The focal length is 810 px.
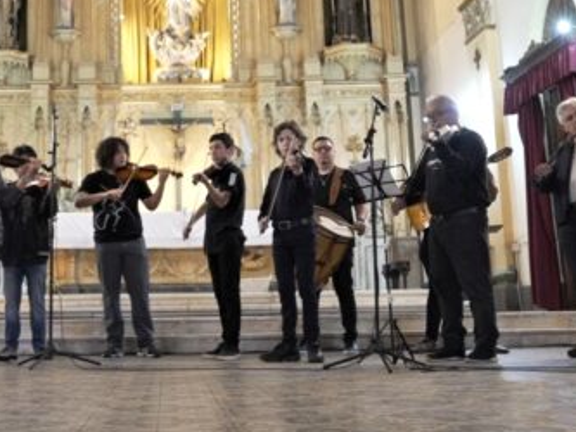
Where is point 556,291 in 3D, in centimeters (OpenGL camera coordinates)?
(271, -76, -810)

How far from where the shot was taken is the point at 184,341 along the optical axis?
231 inches

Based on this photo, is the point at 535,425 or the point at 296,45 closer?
the point at 535,425

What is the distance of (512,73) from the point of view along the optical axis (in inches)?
348

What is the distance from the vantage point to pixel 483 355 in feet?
13.0

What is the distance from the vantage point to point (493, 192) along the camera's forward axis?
407 cm

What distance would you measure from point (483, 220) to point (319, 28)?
29.6 ft

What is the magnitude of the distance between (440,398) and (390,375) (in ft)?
3.07

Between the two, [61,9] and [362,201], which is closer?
[362,201]

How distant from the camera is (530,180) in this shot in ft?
27.9

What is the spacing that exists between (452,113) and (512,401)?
212 cm

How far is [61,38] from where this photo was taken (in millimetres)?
12306

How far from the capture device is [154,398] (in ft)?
8.90

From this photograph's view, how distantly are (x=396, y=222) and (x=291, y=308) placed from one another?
287 inches

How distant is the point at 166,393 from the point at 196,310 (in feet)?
16.1

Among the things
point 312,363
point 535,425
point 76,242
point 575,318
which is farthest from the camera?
point 76,242

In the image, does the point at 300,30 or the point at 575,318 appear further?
the point at 300,30

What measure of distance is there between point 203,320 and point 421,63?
7573 millimetres

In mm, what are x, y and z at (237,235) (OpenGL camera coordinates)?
(-303, -120, -4979)

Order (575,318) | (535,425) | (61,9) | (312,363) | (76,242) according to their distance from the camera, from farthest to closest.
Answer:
(61,9) > (76,242) > (575,318) > (312,363) > (535,425)

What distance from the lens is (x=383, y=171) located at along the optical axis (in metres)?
4.59

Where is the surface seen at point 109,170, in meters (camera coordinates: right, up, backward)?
(-1.10, 0.28, -5.06)

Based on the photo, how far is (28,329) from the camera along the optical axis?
6809 millimetres
